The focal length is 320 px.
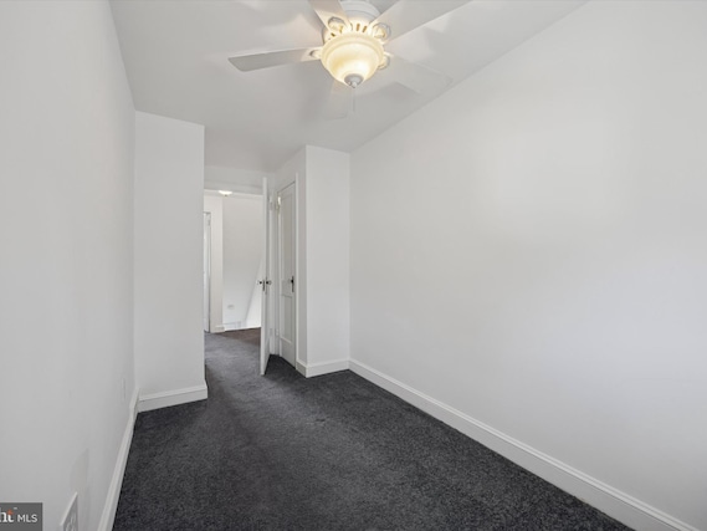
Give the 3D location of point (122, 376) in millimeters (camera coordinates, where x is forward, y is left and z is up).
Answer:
(1983, 1428, -683)

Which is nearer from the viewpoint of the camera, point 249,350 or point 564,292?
point 564,292

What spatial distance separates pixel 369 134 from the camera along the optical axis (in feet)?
10.4

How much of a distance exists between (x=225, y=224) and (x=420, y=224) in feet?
13.9

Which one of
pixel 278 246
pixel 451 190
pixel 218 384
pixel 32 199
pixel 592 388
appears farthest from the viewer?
pixel 278 246

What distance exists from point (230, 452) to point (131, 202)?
194cm

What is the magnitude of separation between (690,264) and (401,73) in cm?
159

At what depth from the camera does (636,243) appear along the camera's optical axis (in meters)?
1.46

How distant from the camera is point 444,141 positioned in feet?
8.01

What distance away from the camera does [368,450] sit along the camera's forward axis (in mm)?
2082

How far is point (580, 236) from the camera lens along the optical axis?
5.40 ft

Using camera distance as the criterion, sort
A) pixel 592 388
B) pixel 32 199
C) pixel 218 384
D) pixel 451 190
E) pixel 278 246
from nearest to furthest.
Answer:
pixel 32 199, pixel 592 388, pixel 451 190, pixel 218 384, pixel 278 246

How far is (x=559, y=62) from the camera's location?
5.68 ft

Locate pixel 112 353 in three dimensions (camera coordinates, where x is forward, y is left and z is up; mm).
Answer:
(1670, 1253, -459)

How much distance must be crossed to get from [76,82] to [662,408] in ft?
8.50

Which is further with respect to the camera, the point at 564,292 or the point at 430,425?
the point at 430,425

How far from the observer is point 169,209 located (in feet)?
9.03

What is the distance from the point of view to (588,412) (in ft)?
5.29

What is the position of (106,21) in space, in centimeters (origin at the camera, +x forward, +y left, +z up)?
(151, 116, 115)

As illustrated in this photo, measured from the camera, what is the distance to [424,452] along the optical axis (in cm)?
206

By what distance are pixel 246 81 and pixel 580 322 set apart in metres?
2.55

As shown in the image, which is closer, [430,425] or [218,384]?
[430,425]

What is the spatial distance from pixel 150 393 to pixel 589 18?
383 cm
